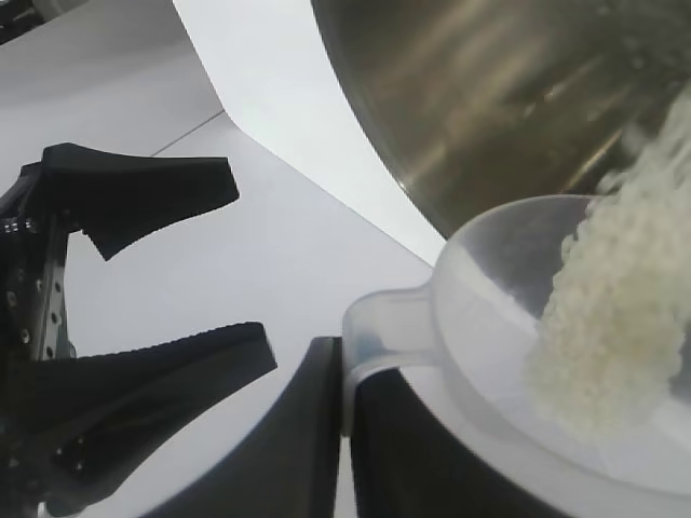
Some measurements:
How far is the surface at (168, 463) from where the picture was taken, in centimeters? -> approx. 44.8 centimeters
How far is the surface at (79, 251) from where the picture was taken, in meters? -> approx. 0.611 meters
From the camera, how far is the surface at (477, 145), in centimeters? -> approx. 22.3 centimeters
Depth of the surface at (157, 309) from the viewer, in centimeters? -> approx. 54.4 centimeters
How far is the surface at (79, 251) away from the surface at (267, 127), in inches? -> approx. 9.9 inches
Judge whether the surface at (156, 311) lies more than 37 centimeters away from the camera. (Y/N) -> Y
